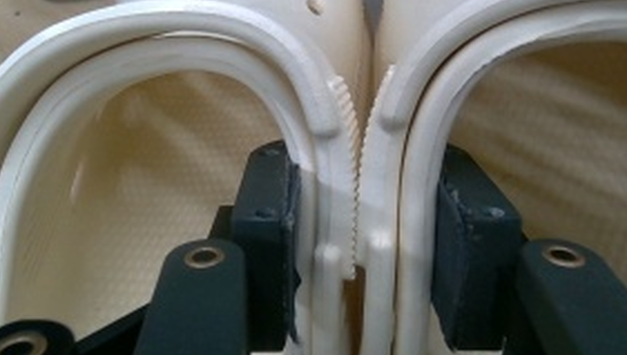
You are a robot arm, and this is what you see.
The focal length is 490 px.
[INFO] viewer distance to the point at (x=445, y=43): 3 inches
[INFO] viewer distance to the point at (x=538, y=117): 7 inches
[INFO] viewer distance to the point at (x=5, y=295): 5 inches
